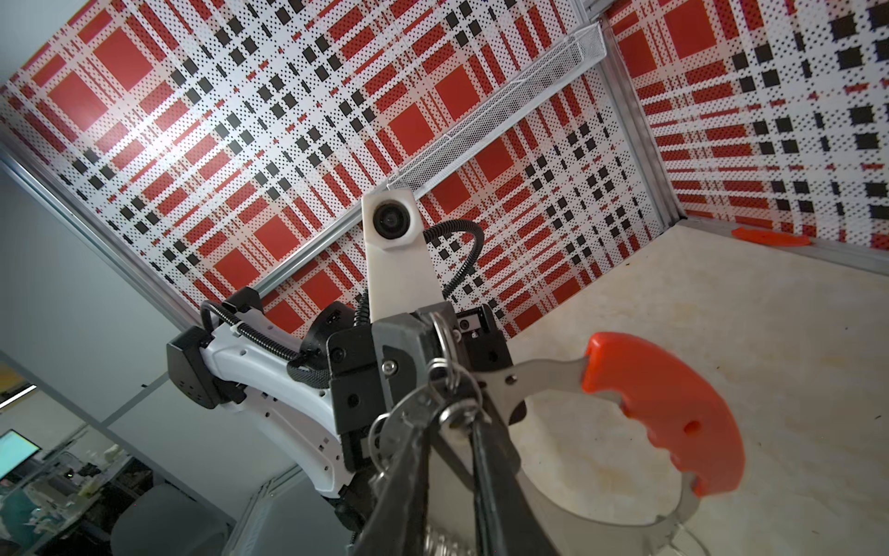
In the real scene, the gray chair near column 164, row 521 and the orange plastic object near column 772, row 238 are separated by 1772 mm, point to point.
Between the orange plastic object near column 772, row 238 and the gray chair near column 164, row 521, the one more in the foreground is the orange plastic object.
